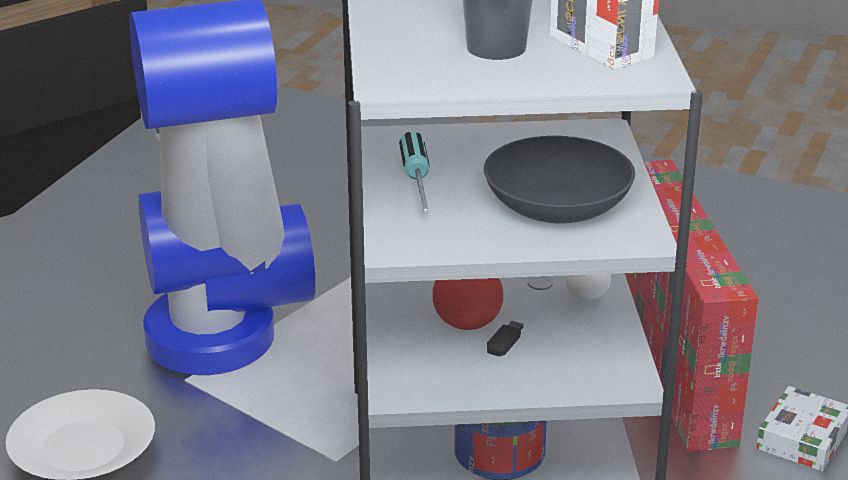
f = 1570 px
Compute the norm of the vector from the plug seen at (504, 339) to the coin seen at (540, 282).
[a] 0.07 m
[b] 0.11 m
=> [b]
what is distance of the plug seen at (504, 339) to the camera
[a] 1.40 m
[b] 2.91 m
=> [a]
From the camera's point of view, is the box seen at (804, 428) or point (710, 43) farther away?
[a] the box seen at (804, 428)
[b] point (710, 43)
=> [b]
